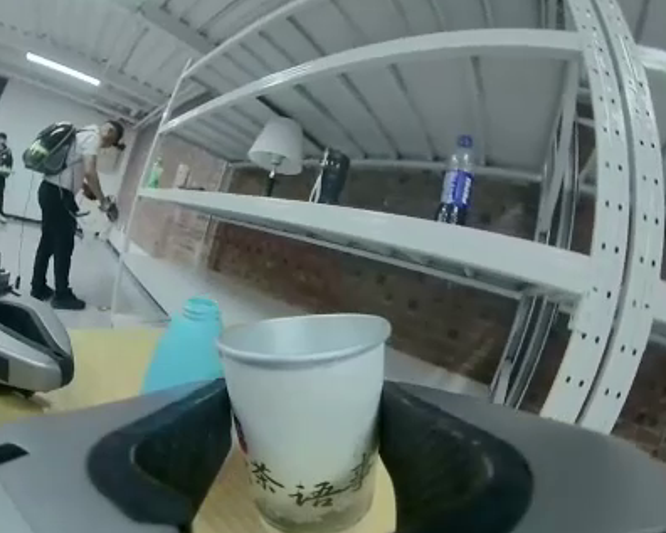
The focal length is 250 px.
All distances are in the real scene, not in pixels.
The vector from the spot at x=483, y=202 to the spot at x=110, y=115 has a length of 6299 mm.
From the spot at x=132, y=402 to the cup @ x=305, y=414 it is 53 mm.
From the spot at x=137, y=123 to the spot at x=444, y=145 it is 5452 mm.
